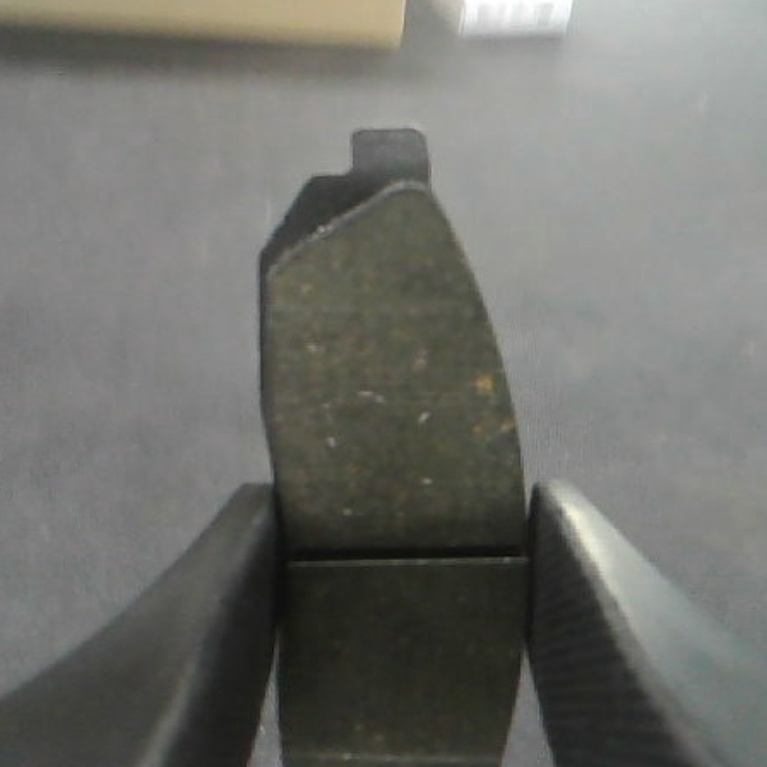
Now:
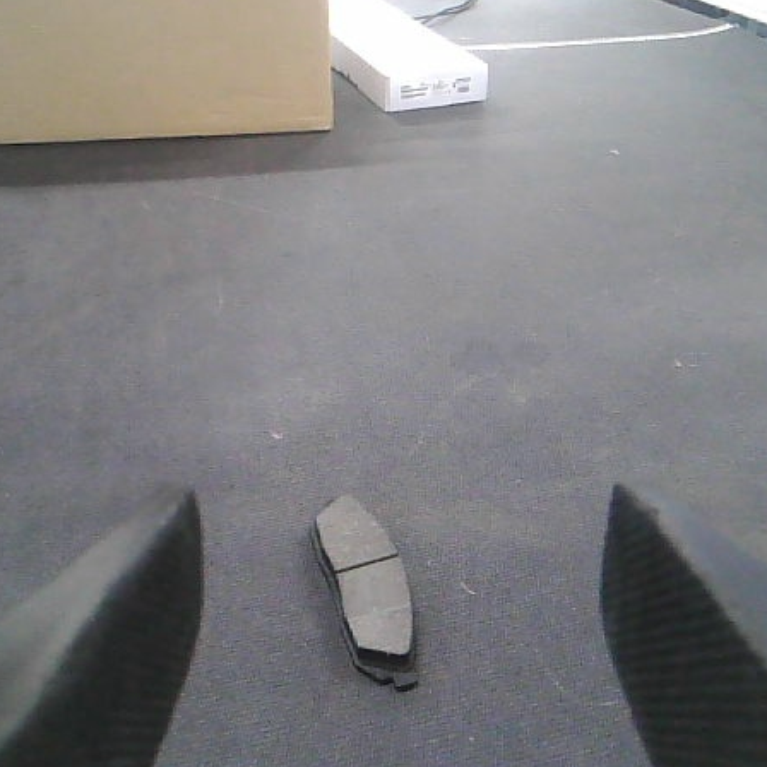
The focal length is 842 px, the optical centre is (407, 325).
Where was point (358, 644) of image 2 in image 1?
hidden
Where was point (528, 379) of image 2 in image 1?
[586, 346]
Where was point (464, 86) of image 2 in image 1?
[546, 18]
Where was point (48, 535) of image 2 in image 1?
[68, 452]
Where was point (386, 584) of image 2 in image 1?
hidden
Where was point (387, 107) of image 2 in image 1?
[461, 31]
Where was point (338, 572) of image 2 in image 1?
hidden
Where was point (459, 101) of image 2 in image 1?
[538, 34]
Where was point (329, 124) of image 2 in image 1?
[398, 42]
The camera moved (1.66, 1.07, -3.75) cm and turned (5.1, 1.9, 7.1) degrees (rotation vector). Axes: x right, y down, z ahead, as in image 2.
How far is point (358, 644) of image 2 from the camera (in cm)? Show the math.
Same point in image 1: hidden, so can't triangulate
Depth by eye ~ 36.7 cm
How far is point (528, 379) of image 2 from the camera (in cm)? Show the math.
Same point in image 1: (586, 346)
Lens distortion: small
With the camera's turn undone = (586, 346) rotated by (-5.1, -1.9, -7.1) degrees = (564, 400)
Parallax in x = 564 - 528 = 36 px
Pixels from centre = 564 - 407 = 157 px
Depth = (focal length * move right - pixels from centre * move ahead) / parallax = (842 * 1.66 - 157 * (-3.75)) / 36 = (1397.72 - (-588.75)) / 36 = 1986.47 / 36 = 55.2 cm
